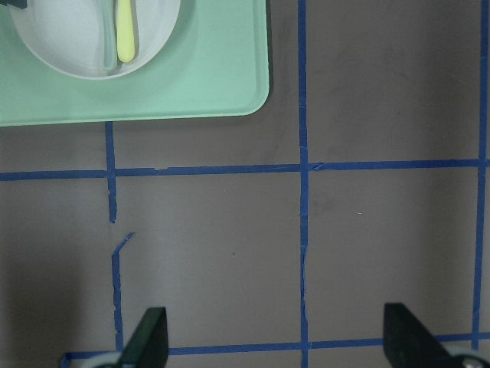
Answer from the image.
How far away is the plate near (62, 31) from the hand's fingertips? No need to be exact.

That's about 43 centimetres.

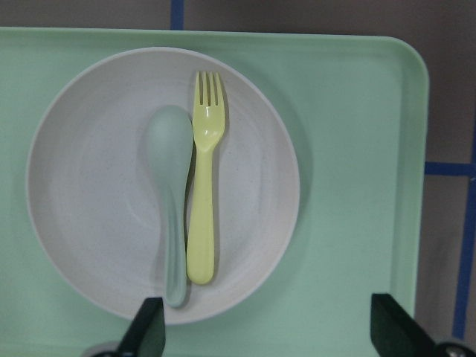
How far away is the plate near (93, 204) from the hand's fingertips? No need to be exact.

That's about 18 centimetres.

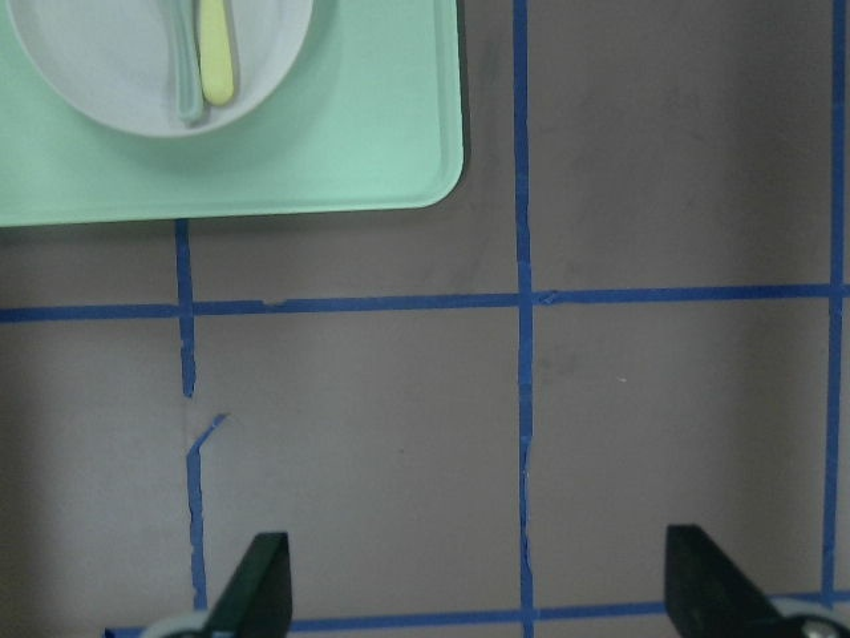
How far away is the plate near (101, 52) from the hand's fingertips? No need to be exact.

That's about 43 centimetres.

